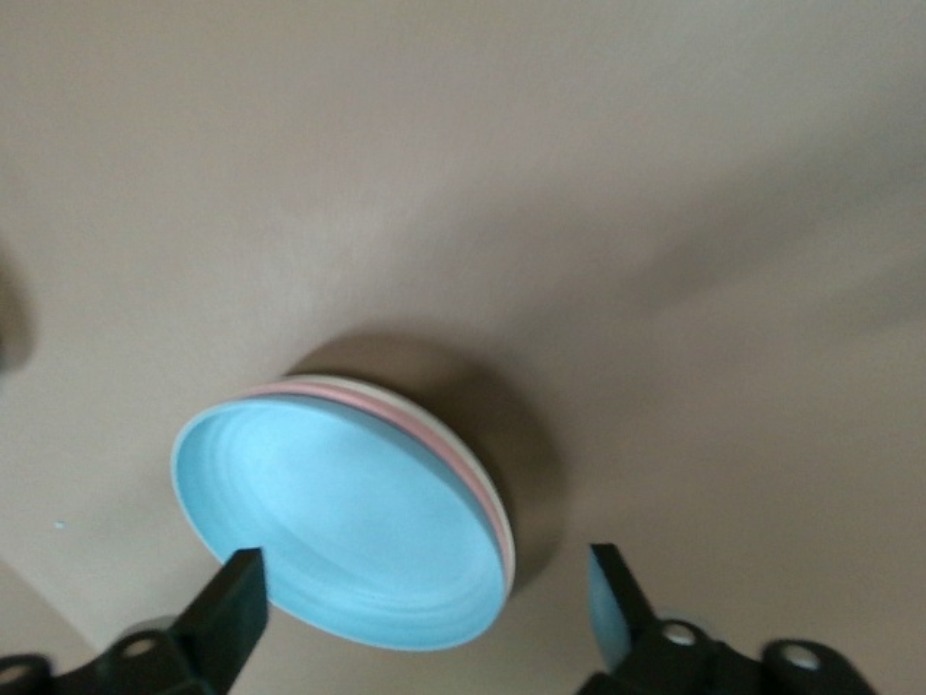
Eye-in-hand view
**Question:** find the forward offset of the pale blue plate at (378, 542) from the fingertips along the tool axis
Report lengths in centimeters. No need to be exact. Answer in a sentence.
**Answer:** The gripper's remaining advance to be level with the pale blue plate is 15 centimeters.

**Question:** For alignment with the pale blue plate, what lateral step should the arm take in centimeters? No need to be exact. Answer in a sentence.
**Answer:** Measured sideways from the fingers, the position of the pale blue plate is 4 centimeters to the left.

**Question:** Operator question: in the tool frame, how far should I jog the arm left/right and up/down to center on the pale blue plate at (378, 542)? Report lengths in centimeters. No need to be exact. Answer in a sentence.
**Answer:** The sideways and vertical offset from the gripper's axis to the pale blue plate at (378, 542) is 4 centimeters to the left and 7 centimeters down.

